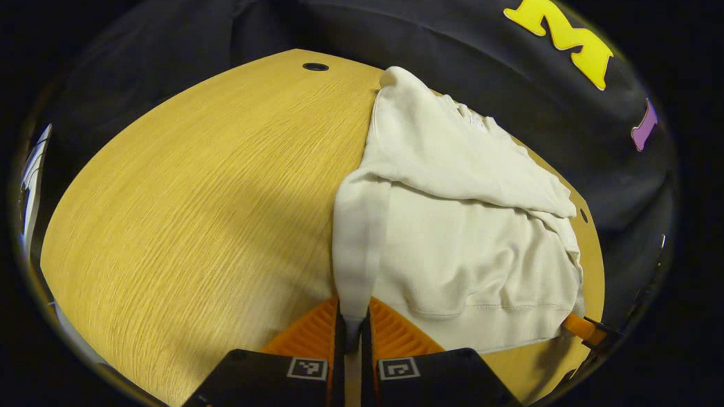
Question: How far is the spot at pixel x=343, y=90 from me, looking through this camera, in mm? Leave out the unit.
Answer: 303

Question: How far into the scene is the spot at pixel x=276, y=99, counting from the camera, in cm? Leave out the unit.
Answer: 24.7

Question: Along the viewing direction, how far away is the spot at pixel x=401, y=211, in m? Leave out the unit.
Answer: 0.178

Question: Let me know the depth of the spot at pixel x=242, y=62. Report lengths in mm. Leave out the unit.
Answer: 460

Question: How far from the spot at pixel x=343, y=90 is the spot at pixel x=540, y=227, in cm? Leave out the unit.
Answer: 35.8

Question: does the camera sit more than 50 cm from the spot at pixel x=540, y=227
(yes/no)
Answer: No

